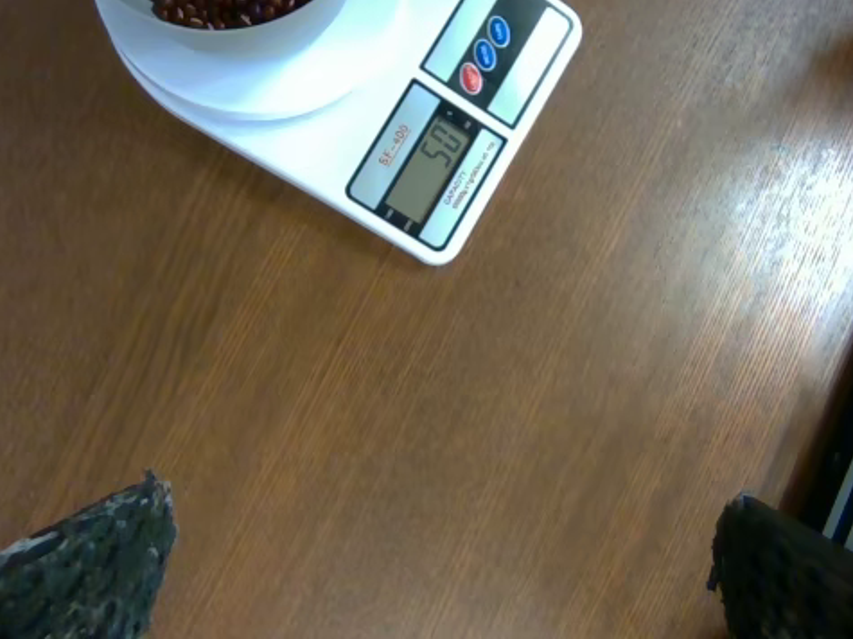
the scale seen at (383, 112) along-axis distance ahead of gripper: 9 inches.
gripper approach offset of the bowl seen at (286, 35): 7 inches.
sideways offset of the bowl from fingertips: Left by 3 inches.
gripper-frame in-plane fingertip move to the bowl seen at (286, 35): Left by 3 inches, up by 3 inches.
